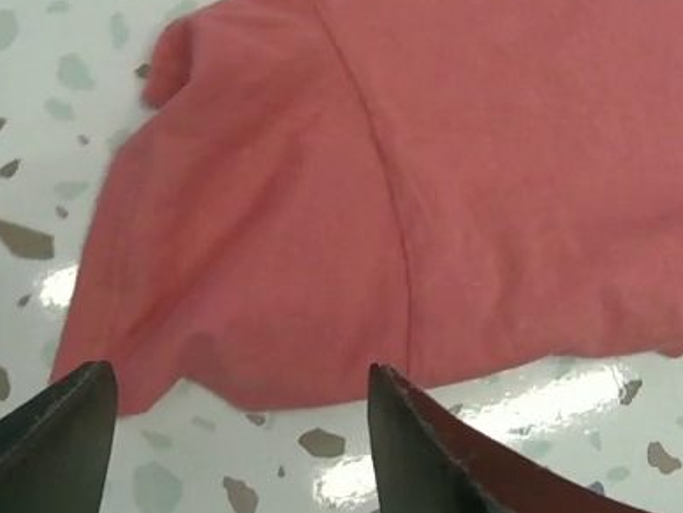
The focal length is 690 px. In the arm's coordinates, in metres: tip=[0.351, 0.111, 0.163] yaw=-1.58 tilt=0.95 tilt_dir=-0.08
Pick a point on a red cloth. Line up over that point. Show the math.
Red cloth: at (506, 126)
Going straight down, the gripper lands at: (217, 355)
Error right in the picture ~ 0.138 m
Error up in the picture ~ 0.109 m
Picture right, in the arm's axes = (cos(yaw), sin(yaw)) = (cos(-1.58), sin(-1.58)) = (-0.009, -1.000)
Picture up, in the arm's axes = (-sin(yaw), cos(yaw)) = (1.000, -0.009)
Move = error right * picture right + error up * picture up = 0.138 * (-0.009, -1.000) + 0.109 * (1.000, -0.009) = (0.108, -0.139) m
Goal = tip + move = (0.351, 0.111) + (0.108, -0.139) = (0.459, -0.028) m
Distance to move = sqrt(0.108**2 + (-0.139)**2) = 0.176 m
Already lined up (within 0.02 m)? 0.176 >= 0.02, so no
